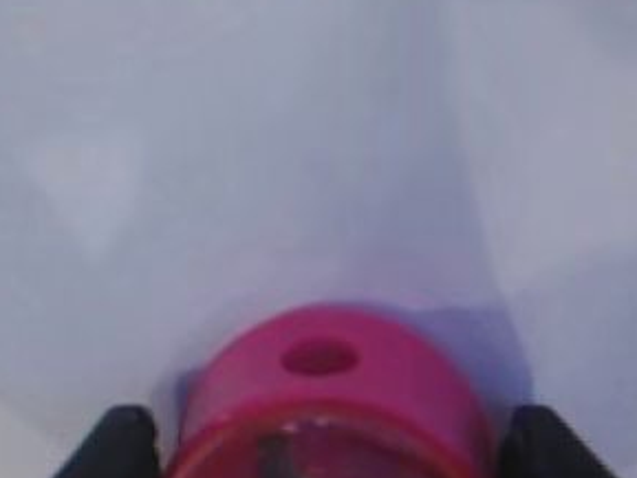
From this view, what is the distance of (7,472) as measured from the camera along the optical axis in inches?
5.23

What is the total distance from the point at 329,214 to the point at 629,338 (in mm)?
35

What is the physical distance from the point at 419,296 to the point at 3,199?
0.151 ft

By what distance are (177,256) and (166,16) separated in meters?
0.026

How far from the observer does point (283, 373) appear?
0.109 m

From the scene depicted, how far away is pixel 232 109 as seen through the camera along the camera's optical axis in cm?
11.0

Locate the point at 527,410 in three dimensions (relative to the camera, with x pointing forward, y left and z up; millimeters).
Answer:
(116, -22, -18)

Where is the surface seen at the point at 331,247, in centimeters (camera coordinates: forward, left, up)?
(11.5, -0.1, -0.1)

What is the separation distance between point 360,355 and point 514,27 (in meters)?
0.036

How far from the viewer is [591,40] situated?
0.337 ft

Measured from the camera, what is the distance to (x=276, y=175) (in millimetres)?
112

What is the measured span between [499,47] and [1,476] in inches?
3.11

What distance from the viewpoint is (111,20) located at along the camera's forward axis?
0.351 feet

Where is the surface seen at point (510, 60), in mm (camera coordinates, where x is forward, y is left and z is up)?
(104, -19, 17)

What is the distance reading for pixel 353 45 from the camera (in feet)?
0.345

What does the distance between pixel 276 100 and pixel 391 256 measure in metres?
0.021

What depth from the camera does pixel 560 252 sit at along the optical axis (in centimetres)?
11.3

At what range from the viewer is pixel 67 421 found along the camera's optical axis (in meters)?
0.129
